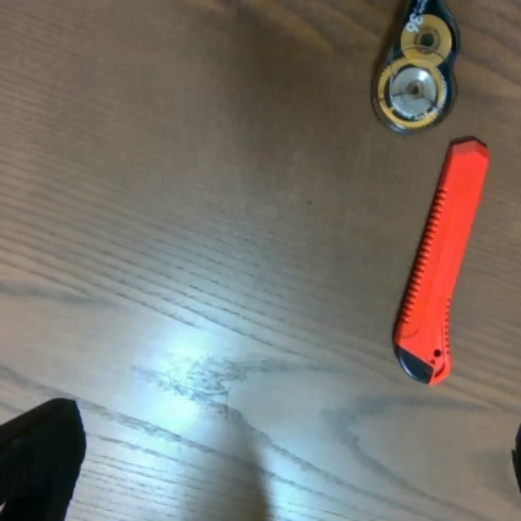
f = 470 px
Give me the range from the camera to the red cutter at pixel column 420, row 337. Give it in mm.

It's about 283 millimeters away.

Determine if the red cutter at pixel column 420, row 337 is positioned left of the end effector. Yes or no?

no

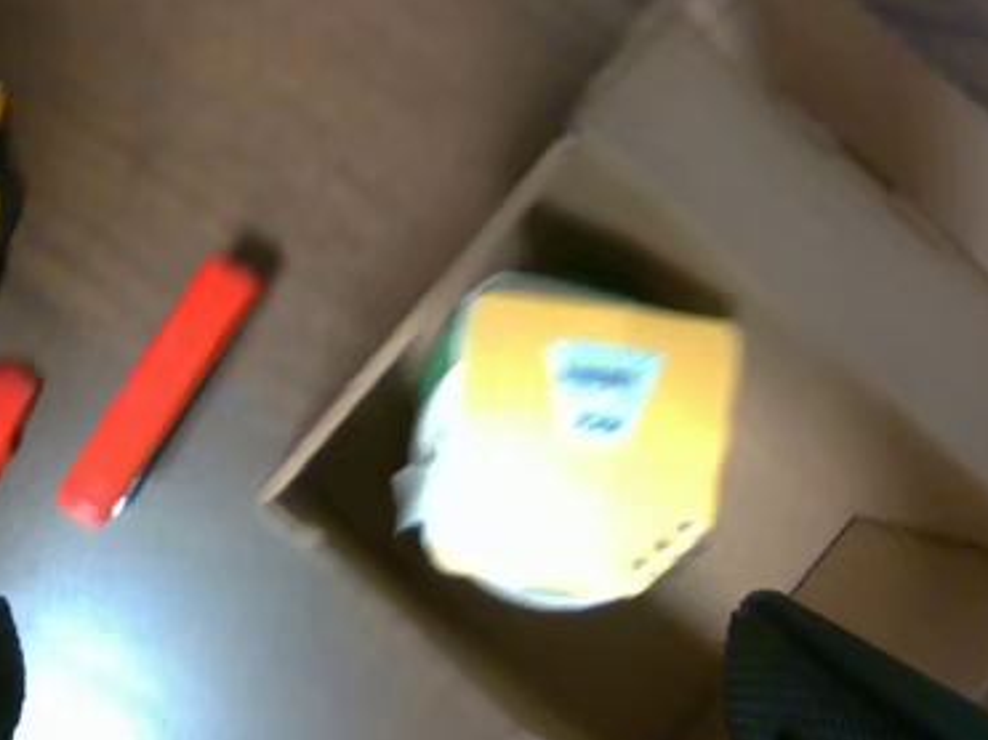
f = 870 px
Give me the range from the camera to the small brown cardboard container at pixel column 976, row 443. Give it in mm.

It's about 257 millimeters away.

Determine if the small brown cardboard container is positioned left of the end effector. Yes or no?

no

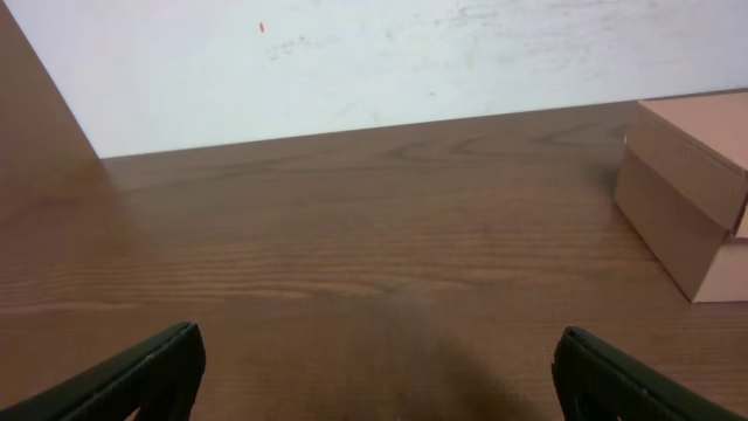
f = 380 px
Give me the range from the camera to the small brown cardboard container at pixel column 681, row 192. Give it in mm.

It's about 266 millimeters away.

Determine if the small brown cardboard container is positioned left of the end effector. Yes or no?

no

